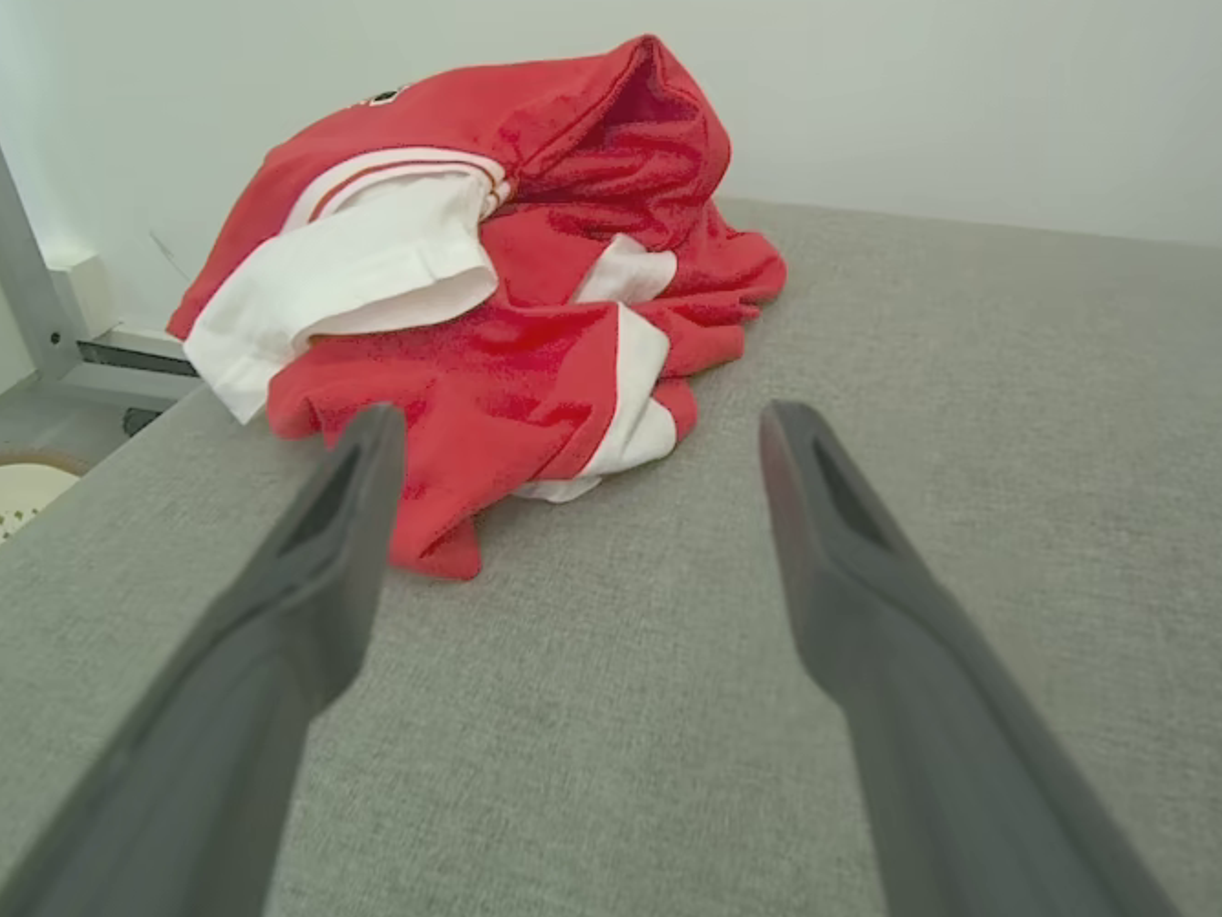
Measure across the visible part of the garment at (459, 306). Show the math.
Real size ≈ 20.9 cm
Endpoints: (271, 425), (727, 140)
Size in the image = √((727 - 271)² + (425 - 140)²) = 538 px
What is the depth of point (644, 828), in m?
0.205
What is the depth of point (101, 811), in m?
0.060
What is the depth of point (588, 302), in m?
0.344
